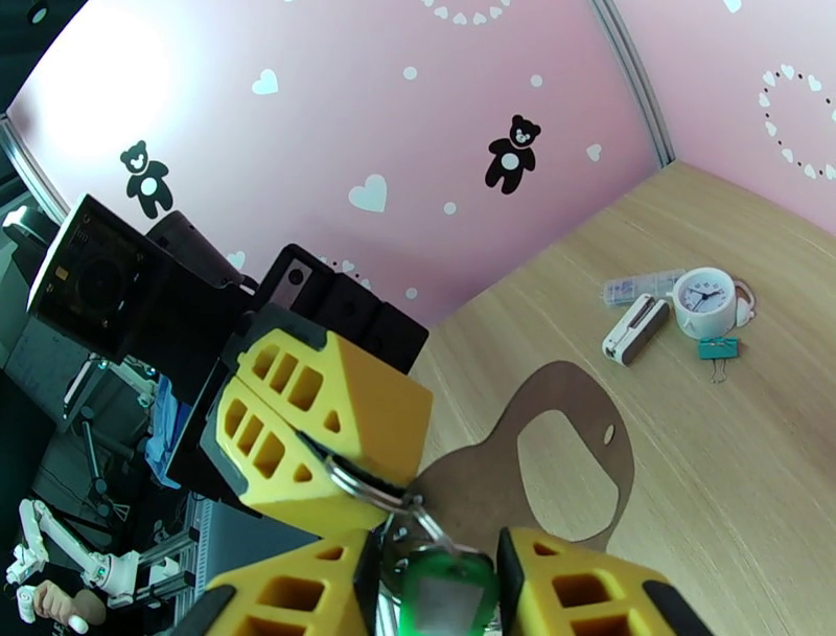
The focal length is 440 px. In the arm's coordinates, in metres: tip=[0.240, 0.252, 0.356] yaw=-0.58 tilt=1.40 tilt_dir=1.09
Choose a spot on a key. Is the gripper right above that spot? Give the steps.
Key: at (443, 596)
Spot straight below the gripper: (443, 547)
Gap right in the image ≈ 0.000 m
Gap up in the image ≈ -0.013 m
Image right, in the arm's axes = (cos(yaw), sin(yaw)) = (cos(-0.58), sin(-0.58)) = (0.836, -0.548)
Image up, in the arm's axes = (-sin(yaw), cos(yaw)) = (0.548, 0.836)
Move = gap right × image right + gap up × image up = 0.000 × (0.836, -0.548) + (-0.013) × (0.548, 0.836) = (-0.007, -0.011) m
New position = tip + move = (0.240, 0.252) + (-0.007, -0.011) = (0.233, 0.241) m
Length of the move = √((-0.007)² + (-0.011)²) = 0.013 m
Lined up (within 0.02 m)? 0.013 < 0.02, so yes
